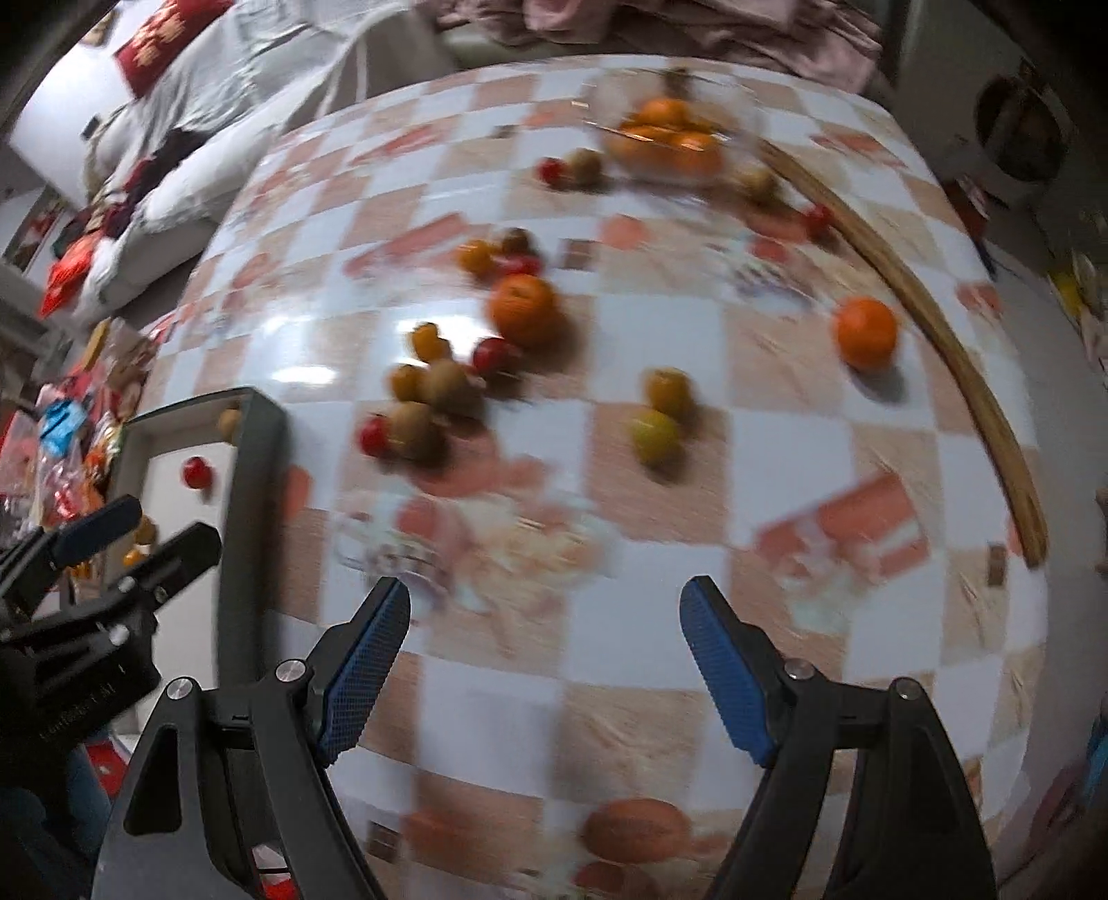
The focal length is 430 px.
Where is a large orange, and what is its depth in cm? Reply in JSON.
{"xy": [525, 309], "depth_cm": 18.6}
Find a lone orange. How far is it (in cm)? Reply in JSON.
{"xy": [866, 333], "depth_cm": 15.2}
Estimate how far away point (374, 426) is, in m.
0.199
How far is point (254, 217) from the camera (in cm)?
32.5
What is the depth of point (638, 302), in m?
0.206
